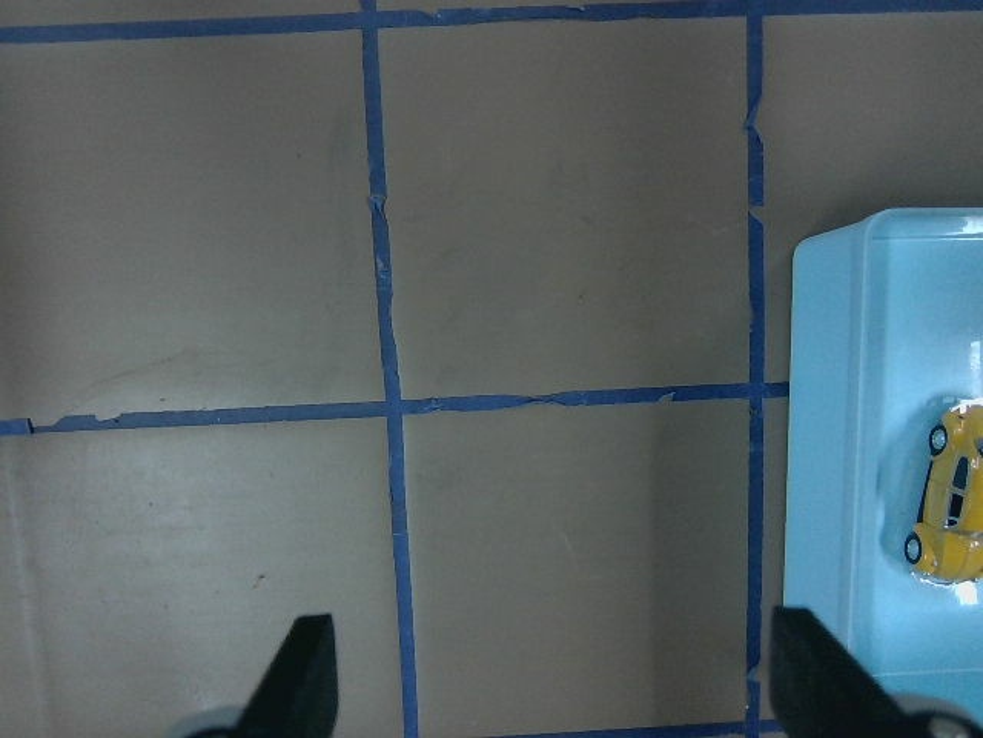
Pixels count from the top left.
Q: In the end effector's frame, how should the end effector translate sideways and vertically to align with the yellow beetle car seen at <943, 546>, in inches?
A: right by 10.7 inches, then down by 3.4 inches
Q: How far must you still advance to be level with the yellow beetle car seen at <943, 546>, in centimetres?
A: 28.5 centimetres
